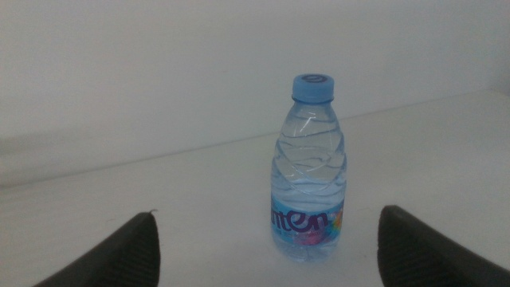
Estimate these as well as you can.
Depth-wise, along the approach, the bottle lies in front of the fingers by 152 mm.
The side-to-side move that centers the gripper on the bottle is 38 mm right.
